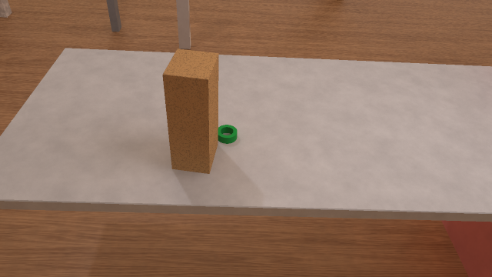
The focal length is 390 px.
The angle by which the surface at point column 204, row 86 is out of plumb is 0 deg.
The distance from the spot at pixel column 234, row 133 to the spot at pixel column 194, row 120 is 8 in.
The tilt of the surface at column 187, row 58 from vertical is 90 deg.
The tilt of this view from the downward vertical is 50 deg.
